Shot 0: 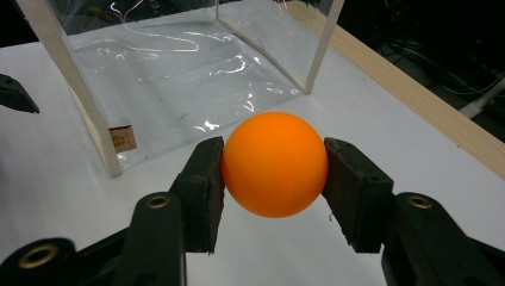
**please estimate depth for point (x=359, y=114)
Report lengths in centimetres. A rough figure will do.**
32 centimeters, roughly.

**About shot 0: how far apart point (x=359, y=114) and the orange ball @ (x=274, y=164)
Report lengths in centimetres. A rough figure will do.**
roughly 29 centimeters

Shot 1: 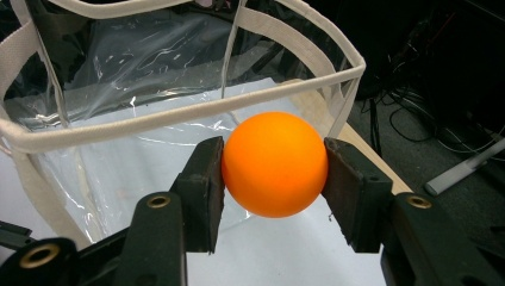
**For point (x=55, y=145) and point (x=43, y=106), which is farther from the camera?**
The more distant is point (x=43, y=106).

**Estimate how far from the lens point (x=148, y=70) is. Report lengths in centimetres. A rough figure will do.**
Approximately 31 centimeters.

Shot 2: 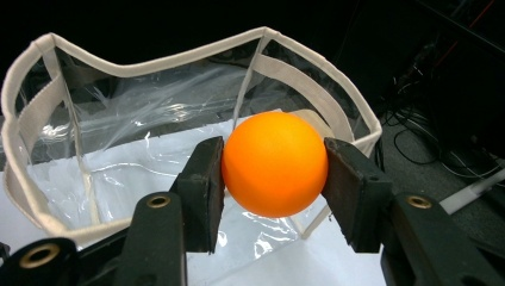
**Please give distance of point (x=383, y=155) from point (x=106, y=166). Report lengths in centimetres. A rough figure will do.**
Around 140 centimeters.

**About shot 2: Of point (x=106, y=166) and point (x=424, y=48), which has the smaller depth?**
Closer: point (x=106, y=166)

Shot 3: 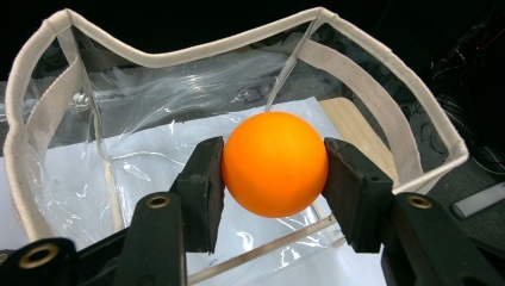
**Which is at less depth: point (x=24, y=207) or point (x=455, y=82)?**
I'd say point (x=24, y=207).

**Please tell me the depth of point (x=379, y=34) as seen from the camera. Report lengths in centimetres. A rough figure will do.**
It's 122 centimeters away.

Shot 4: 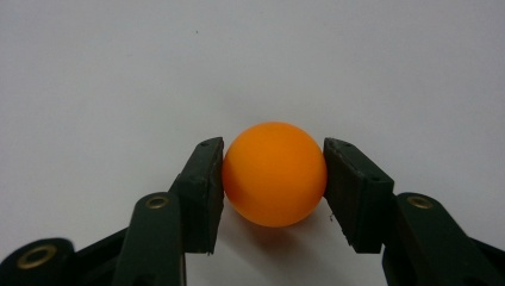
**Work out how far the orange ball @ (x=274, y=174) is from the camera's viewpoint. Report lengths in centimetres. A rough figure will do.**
It's roughly 8 centimeters from the lens.

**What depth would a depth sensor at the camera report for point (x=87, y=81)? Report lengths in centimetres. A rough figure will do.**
15 centimeters from the camera.

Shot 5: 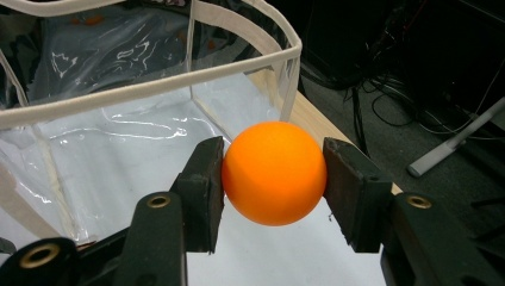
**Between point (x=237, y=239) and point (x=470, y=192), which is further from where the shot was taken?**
The farther one is point (x=470, y=192).

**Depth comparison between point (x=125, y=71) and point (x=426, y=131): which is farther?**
The farther one is point (x=426, y=131).

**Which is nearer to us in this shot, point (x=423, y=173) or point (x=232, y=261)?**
Point (x=232, y=261), I think.

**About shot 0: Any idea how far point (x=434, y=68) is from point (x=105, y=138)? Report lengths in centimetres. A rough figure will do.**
Around 182 centimeters.

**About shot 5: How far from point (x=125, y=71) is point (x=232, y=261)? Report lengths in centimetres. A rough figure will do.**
28 centimeters or so.

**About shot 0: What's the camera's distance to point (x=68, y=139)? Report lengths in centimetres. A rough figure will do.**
26 centimeters or so.

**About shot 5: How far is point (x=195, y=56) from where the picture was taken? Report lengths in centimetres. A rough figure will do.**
I'd say 39 centimeters.

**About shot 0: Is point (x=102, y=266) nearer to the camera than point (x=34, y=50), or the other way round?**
The nearer one is point (x=102, y=266).

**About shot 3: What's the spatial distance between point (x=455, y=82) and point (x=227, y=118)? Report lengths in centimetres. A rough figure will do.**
roughly 175 centimeters

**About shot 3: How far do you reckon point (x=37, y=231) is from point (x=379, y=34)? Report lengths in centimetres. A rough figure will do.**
Roughly 143 centimeters in a straight line.

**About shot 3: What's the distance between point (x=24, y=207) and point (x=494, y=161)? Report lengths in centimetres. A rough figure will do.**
Best guess: 188 centimeters.

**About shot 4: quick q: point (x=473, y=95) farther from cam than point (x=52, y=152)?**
Yes

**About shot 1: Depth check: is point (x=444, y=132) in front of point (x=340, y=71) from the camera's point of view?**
No

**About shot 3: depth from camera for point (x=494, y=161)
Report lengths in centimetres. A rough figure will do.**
The depth is 137 centimeters.

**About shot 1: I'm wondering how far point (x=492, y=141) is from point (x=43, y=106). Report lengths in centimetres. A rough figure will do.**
I'd say 203 centimeters.

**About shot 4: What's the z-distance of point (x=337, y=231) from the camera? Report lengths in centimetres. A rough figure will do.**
11 centimeters.

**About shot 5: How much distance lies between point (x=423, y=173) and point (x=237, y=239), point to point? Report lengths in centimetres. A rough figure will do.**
Estimated: 125 centimeters.

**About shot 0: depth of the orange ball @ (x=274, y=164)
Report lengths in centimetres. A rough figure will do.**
Around 7 centimeters.

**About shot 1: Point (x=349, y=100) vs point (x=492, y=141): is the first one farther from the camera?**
No

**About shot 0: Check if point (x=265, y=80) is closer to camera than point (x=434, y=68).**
Yes

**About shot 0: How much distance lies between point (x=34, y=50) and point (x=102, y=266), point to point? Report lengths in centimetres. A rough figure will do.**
They're about 38 centimeters apart.

